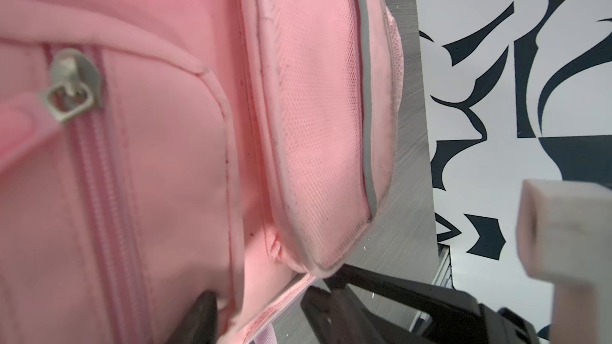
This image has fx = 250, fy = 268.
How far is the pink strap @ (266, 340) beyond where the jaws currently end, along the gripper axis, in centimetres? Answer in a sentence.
The fingertips would come level with the pink strap @ (266, 340) after a forward move of 7.4cm.
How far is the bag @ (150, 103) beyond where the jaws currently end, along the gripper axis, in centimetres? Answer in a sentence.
The fingertips would come level with the bag after a forward move of 1.1cm.
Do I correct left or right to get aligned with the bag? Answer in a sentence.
In this image, the bag sits on the gripper's left.
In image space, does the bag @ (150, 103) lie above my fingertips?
Yes.
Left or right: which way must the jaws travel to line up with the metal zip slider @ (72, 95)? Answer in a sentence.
Compared with the jaws, the metal zip slider @ (72, 95) is off to the left.
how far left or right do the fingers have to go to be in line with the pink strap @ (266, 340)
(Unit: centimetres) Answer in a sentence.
To be in line with the pink strap @ (266, 340), the fingertips should slide 0.1cm to the left.
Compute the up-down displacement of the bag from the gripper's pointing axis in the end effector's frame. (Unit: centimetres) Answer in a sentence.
In the gripper's frame, the bag's up/down displacement from the approach line is 7.0cm up.
